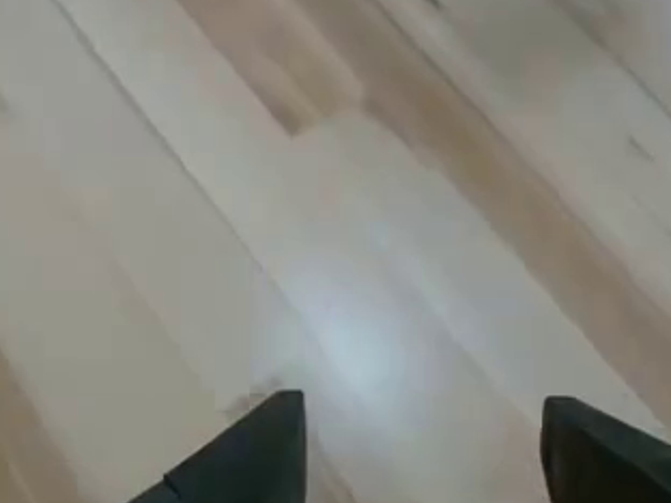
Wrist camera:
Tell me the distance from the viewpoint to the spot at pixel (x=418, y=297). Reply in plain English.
Close to 27.5 cm.

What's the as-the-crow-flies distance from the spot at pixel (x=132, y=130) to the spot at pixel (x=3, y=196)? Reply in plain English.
Looks like 5.6 cm.

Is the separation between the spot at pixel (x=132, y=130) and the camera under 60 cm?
yes

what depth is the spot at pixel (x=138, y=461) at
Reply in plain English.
Depth: 24.0 cm.

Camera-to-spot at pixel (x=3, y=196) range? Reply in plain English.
27.5 cm from the camera.

